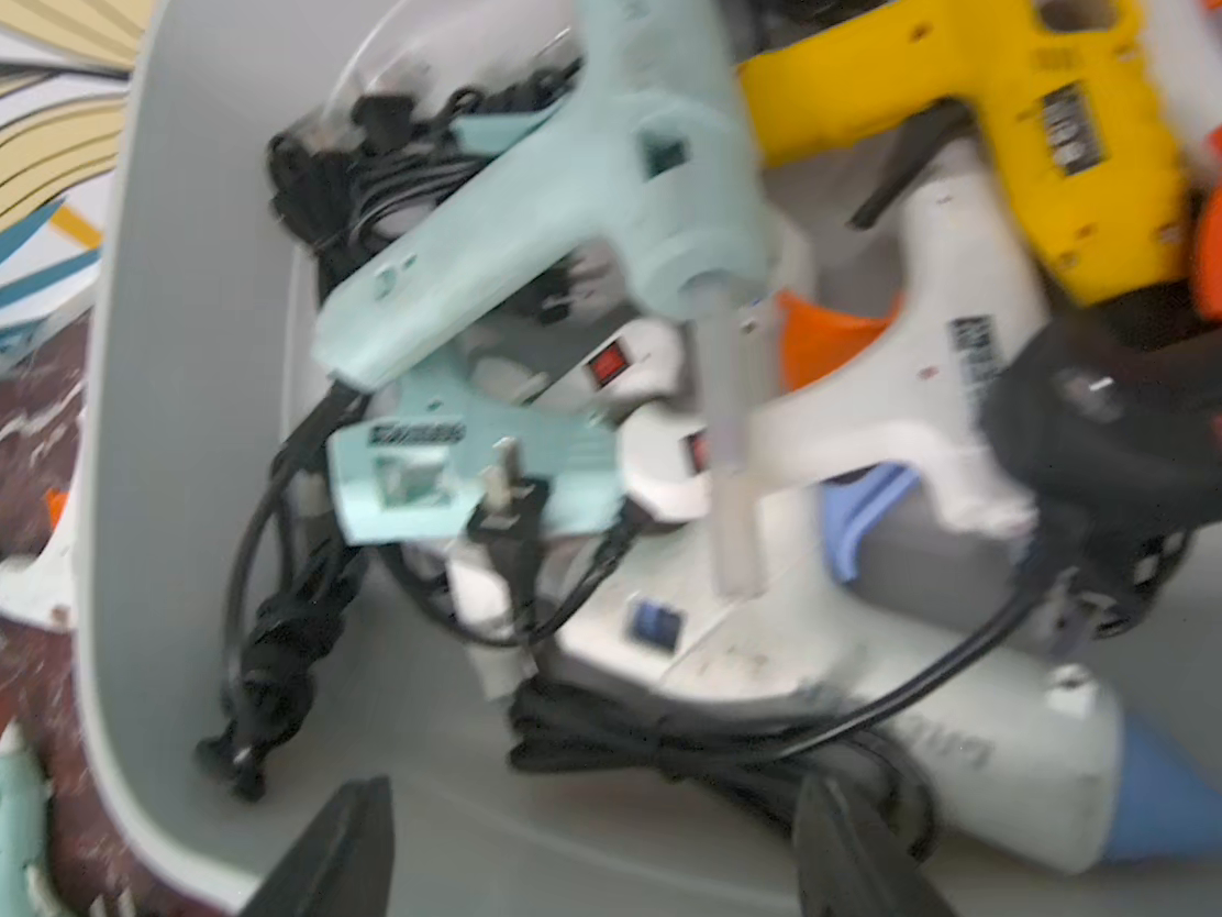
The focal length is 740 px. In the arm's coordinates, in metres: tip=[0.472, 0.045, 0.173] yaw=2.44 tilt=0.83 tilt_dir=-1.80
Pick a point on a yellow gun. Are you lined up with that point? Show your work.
Yellow gun: pixel (1064, 101)
Going straight down, the gripper lands at: (777, 717)
Gap right in the picture ~ 0.078 m
Gap up in the picture ~ 0.135 m
Picture right, in the arm's axes = (cos(yaw), sin(yaw)) = (cos(2.44), sin(2.44)) = (-0.764, 0.645)
Picture up, in the arm's axes = (-sin(yaw), cos(yaw)) = (-0.645, -0.764)
Move = gap right * picture right + gap up * picture up = 0.078 * (-0.764, 0.645) + 0.135 * (-0.645, -0.764) = (-0.147, -0.053) m
Goal = tip + move = (0.472, 0.045) + (-0.147, -0.053) = (0.325, -0.008) m
Distance to move = sqrt((-0.147)**2 + (-0.053)**2) = 0.156 m
Lined up (within 0.02 m)? 0.156 >= 0.02, so no
